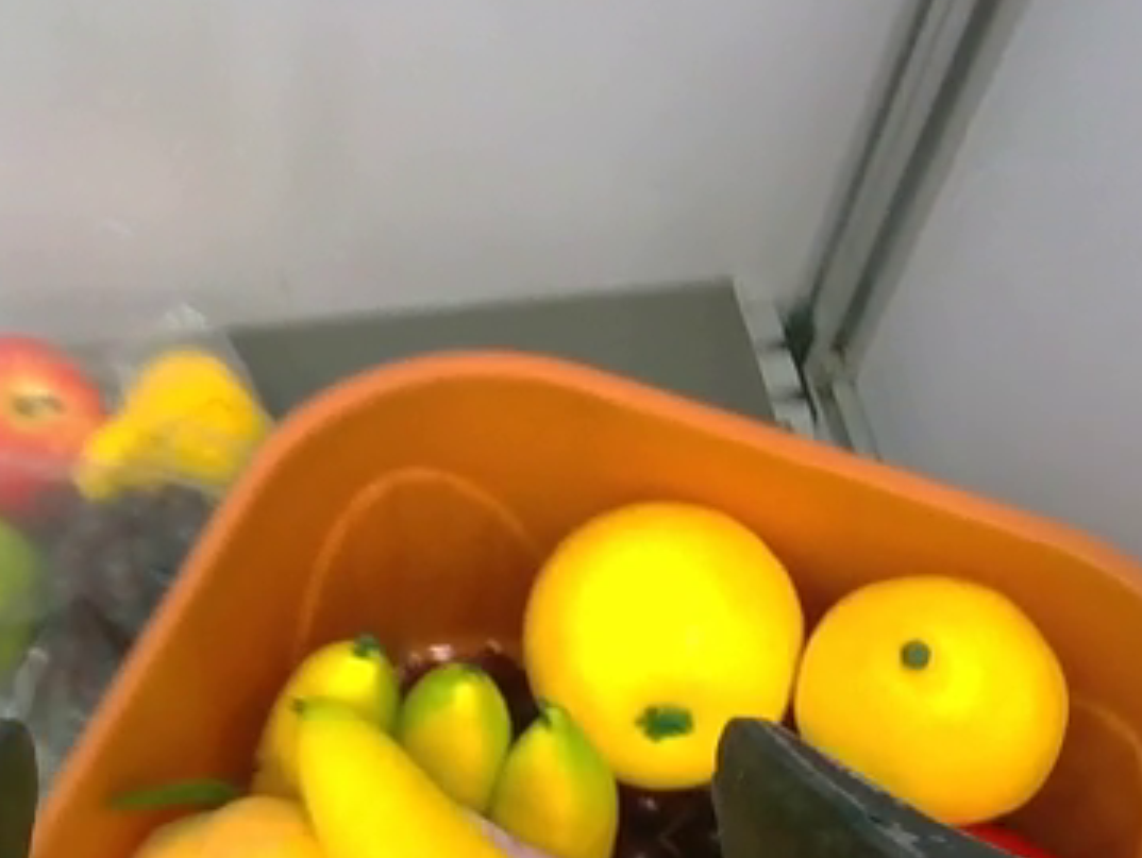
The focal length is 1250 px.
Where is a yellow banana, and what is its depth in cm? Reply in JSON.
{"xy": [451, 712], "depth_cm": 31.9}
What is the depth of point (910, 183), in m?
0.51
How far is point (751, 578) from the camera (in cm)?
33.4
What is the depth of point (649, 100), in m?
0.50
